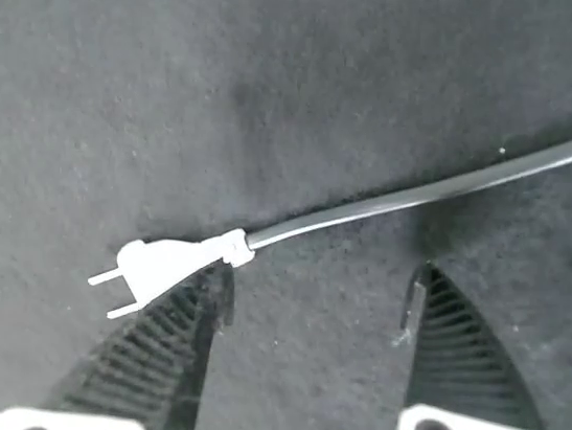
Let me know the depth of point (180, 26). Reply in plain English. The image puts point (180, 26) at a depth of 0.127 m.
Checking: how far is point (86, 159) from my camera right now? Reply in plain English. Point (86, 159) lies at roughly 0.152 m from the camera.
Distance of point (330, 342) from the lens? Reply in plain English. The distance from the camera to point (330, 342) is 0.151 m.
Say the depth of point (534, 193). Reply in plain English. The depth at point (534, 193) is 0.117 m.
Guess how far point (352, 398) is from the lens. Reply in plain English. From where the picture was taken, point (352, 398) is about 0.156 m away.
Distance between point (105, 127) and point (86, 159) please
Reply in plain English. The real-world distance between point (105, 127) and point (86, 159) is approximately 0.014 m.
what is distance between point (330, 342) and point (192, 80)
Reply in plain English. The distance from point (330, 342) to point (192, 80) is 0.090 m.
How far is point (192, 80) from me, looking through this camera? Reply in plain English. The image puts point (192, 80) at a depth of 0.131 m.
